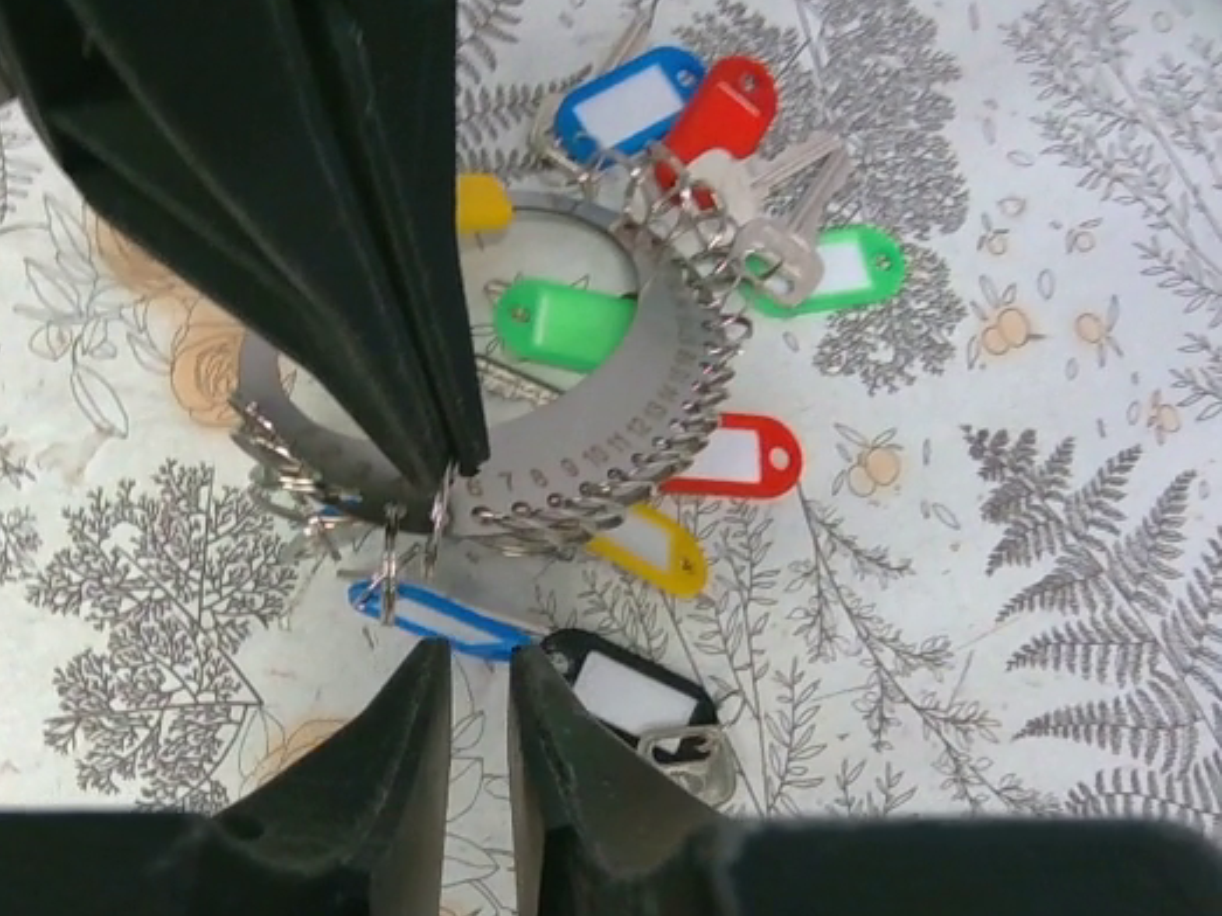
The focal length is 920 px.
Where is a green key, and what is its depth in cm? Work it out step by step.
Position in the image: (559, 325)
Edges: (553, 365), (569, 285)
Apparent span = √((569 − 553)² + (365 − 285)²) = 82 px
Real span ≈ 2.0 cm
Distance from the camera = focal length × real span ÷ apparent span = 920 × 2.0 ÷ 82 = 22.4 cm
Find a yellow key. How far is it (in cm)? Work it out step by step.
Position in the image: (653, 547)
Edges: (640, 576), (672, 518)
Apparent span = √((672 − 640)² + (576 − 518)²) = 66 px
Real span ≈ 1.7 cm
Distance from the camera = focal length × real span ÷ apparent span = 920 × 1.7 ÷ 66 = 23.7 cm
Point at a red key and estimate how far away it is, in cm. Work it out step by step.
Position in the image: (751, 454)
Edges: (731, 495), (736, 414)
Apparent span = √((736 − 731)² + (495 − 414)²) = 81 px
Real span ≈ 2.2 cm
Distance from the camera = focal length × real span ÷ apparent span = 920 × 2.2 ÷ 81 = 25.0 cm
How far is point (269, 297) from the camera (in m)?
0.146
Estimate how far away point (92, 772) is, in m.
0.203
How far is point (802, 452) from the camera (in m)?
0.238
